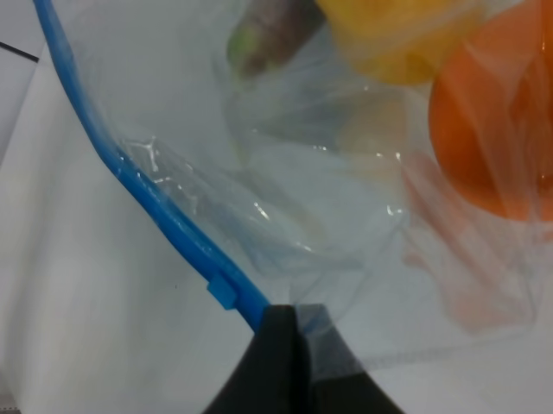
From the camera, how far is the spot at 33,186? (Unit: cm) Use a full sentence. The spot at 33,186 lies at roughly 59.2 centimetres from the camera.
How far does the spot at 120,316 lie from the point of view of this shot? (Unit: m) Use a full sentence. From the viewpoint of this photo, the spot at 120,316 is 0.414 metres away.
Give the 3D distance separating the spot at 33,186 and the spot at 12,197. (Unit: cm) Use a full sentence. From the spot at 33,186 to the spot at 12,197 it is 5.6 centimetres.
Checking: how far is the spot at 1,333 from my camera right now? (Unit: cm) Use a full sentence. The camera sees the spot at 1,333 at a depth of 56.4 centimetres.
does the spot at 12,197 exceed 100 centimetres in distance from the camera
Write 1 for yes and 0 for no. 0
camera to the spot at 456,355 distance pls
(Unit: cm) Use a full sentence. Along the camera's viewing axis, the spot at 456,355 is 22.5 centimetres out.
